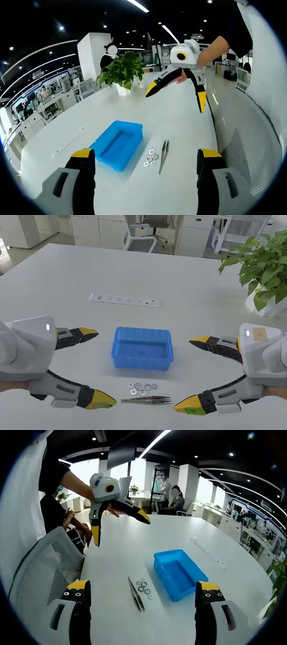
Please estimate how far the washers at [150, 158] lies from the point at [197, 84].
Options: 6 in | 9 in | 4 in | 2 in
9 in

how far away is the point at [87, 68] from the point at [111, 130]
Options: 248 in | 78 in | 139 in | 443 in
139 in

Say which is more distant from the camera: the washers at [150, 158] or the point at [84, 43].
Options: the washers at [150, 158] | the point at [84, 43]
the point at [84, 43]

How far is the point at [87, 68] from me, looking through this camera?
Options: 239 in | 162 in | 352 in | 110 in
110 in

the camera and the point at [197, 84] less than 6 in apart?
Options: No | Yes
No

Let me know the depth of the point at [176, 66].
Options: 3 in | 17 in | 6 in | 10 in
10 in

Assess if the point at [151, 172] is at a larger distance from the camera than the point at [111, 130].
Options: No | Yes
No

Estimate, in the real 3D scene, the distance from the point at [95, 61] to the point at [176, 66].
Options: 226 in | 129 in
129 in

